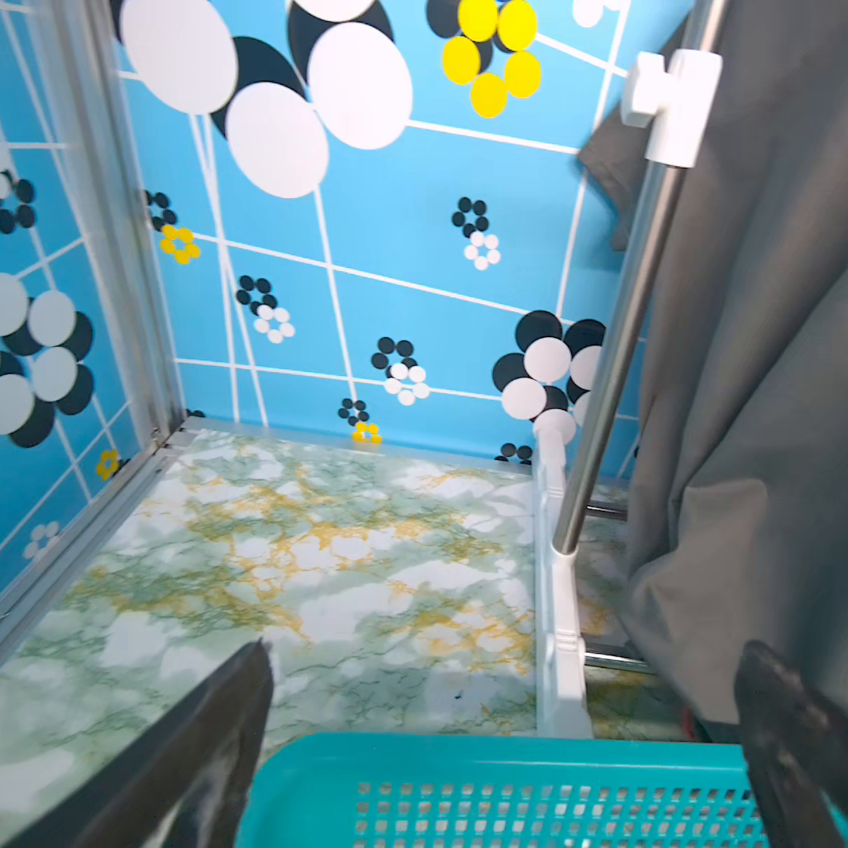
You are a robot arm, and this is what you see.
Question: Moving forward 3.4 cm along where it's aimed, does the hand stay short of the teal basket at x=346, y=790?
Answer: Yep

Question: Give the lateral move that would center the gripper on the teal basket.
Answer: 7.6 cm to the left

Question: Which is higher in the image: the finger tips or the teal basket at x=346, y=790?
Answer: The finger tips

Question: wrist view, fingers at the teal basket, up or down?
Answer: Down

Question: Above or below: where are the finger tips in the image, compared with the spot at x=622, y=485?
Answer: Below

